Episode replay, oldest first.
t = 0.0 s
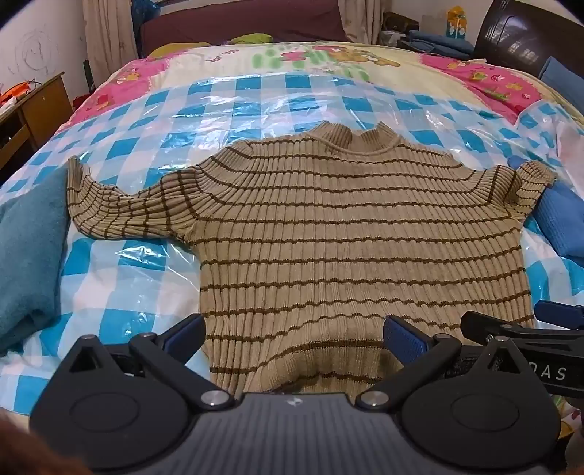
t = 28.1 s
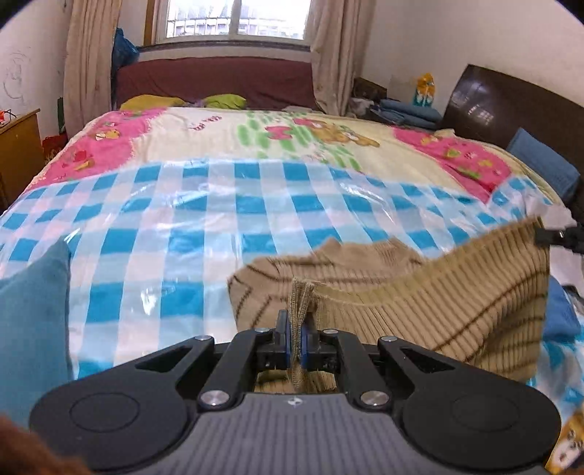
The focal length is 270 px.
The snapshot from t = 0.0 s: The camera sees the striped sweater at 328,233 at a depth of 27.8 centimetres.
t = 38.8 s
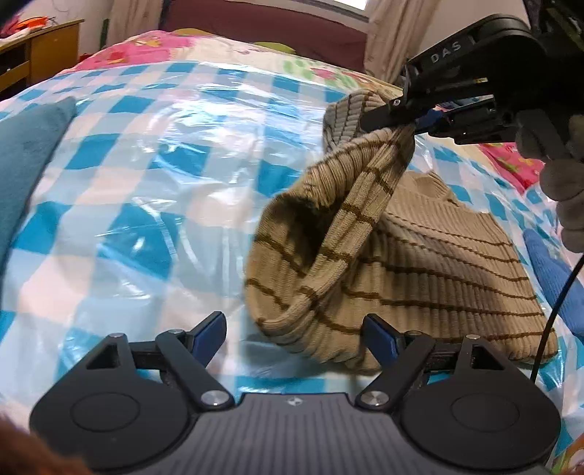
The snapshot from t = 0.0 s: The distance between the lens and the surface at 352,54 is 80.7 centimetres.
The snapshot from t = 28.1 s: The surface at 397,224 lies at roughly 52.8 centimetres from the camera.
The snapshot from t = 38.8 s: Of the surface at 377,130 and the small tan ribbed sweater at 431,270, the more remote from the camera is the small tan ribbed sweater at 431,270.
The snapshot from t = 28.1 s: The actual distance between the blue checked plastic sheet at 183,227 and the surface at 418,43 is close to 224.3 centimetres.
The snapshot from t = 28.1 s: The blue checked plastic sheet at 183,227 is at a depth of 40.9 centimetres.
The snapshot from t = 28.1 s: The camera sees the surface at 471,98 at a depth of 109.9 centimetres.
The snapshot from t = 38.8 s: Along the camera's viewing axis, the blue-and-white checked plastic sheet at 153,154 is 23.0 centimetres out.
